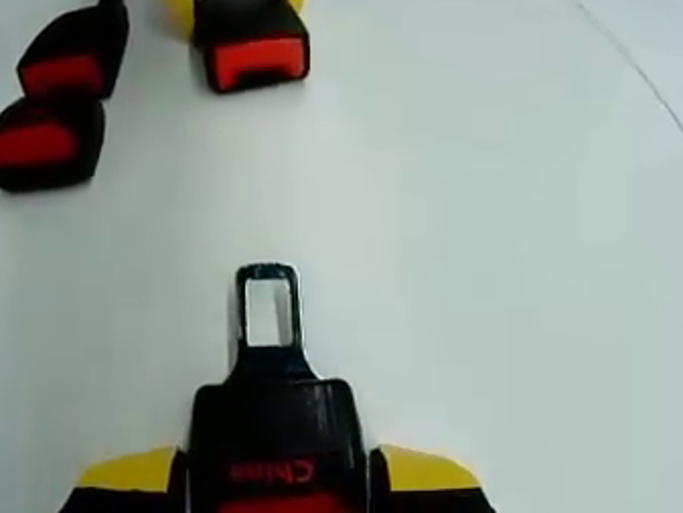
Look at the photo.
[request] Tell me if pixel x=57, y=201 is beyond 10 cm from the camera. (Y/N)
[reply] Y
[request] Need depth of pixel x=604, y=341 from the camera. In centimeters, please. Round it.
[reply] 18 cm
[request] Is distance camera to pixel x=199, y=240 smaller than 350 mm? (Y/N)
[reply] Y
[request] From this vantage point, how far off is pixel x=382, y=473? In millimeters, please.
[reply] 97 mm
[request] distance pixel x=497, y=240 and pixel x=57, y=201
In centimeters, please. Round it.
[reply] 20 cm
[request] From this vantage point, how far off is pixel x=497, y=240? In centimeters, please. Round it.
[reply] 19 cm
